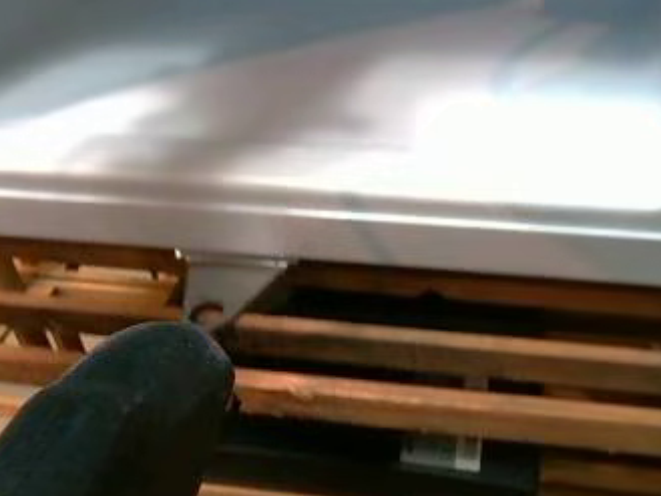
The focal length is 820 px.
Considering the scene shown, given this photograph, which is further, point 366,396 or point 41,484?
point 366,396

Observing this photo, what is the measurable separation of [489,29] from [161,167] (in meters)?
0.17

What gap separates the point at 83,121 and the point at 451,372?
195 millimetres

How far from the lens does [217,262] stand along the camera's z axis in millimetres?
335

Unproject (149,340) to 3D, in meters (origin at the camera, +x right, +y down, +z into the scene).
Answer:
(-0.019, 0.010, 0.088)

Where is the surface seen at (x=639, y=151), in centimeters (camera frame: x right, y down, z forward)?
(11.2, -3.5, 28.6)

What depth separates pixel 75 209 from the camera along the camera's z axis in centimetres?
34.5

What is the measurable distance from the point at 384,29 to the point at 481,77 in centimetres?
7.4

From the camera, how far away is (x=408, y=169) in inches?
12.00

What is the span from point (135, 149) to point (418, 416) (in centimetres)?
16.1

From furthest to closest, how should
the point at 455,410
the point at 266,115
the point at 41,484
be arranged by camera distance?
the point at 266,115, the point at 455,410, the point at 41,484

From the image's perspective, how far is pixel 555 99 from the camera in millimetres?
327

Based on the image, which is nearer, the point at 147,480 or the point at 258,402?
the point at 147,480

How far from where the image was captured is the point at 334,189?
0.30 m

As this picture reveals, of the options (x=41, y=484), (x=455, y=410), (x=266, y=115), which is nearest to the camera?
(x=41, y=484)

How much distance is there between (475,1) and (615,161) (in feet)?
0.55

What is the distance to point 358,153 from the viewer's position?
1.047ft

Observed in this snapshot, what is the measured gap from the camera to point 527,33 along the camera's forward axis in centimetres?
38.1

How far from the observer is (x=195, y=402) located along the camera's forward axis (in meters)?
0.09

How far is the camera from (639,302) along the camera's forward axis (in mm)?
295

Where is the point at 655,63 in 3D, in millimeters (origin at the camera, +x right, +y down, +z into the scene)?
(138, -79, 337)

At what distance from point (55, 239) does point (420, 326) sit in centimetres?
16.4

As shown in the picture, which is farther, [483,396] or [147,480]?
[483,396]
